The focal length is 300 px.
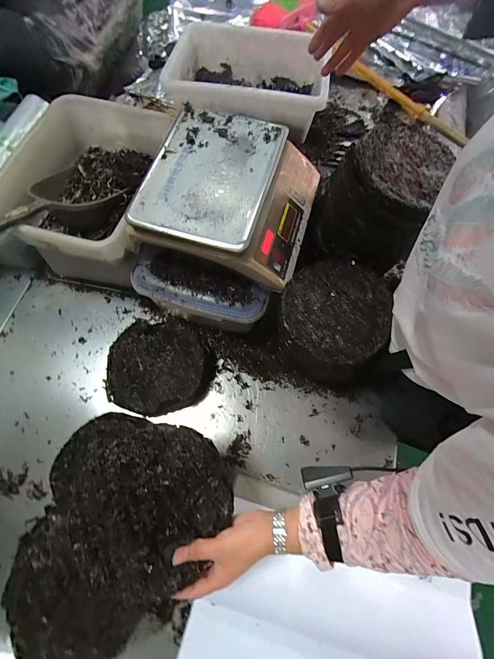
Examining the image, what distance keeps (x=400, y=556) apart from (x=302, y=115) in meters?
0.804

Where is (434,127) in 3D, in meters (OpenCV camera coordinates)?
(0.504, -0.544, 0.805)

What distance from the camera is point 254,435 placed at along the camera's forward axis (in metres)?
0.686

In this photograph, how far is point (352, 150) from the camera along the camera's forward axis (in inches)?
21.74

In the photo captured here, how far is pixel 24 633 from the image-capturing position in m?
0.481

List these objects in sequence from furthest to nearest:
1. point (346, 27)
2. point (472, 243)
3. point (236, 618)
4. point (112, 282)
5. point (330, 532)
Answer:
point (112, 282) → point (236, 618) → point (346, 27) → point (330, 532) → point (472, 243)

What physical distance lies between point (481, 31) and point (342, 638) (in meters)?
0.946

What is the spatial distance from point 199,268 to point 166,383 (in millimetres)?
259

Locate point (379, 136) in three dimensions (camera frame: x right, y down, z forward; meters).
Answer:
(0.250, -0.365, 0.563)

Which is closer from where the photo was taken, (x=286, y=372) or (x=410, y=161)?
(x=410, y=161)

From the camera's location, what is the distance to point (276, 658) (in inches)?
22.68

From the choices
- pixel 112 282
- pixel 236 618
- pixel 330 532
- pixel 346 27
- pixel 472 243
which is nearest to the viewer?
pixel 472 243

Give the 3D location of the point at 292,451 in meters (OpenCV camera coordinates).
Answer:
(0.103, 0.275, 0.675)

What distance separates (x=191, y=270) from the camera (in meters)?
0.629

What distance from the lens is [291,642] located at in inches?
20.89

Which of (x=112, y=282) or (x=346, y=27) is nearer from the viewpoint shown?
(x=346, y=27)

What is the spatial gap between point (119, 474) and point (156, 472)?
1.87 inches

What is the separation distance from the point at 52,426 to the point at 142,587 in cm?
45.2

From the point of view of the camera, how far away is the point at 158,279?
0.633m

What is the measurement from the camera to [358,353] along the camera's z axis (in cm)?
53.7

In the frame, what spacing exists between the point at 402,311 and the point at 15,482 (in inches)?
32.90

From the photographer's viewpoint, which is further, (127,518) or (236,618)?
(236,618)

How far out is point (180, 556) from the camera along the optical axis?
0.382 m
